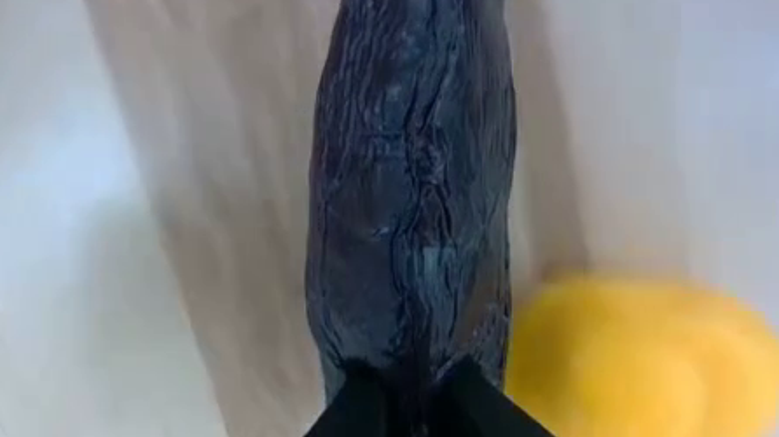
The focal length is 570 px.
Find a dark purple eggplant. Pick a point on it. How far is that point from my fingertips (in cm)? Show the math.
Where the fingertips would meet: pixel (403, 394), depth ~ 11.0 cm
Dark purple eggplant: pixel (413, 151), depth ~ 9.5 cm
Ahead = object depth - fingertip depth = 9.5 - 11.0 = -1.5 cm
Right of the fingertips ~ 0.0 cm
Down from the fingertips ~ -4.3 cm
Straight-line distance = sqrt(ahead**2 + right**2 + down**2) = sqrt((-1.5)**2 + 0.0**2 + (-4.3)**2) = 4.6 cm
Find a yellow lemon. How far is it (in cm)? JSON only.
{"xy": [650, 369], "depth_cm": 14.6}
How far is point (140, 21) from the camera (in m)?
0.12
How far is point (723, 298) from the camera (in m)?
0.16
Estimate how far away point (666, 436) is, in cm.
14.7
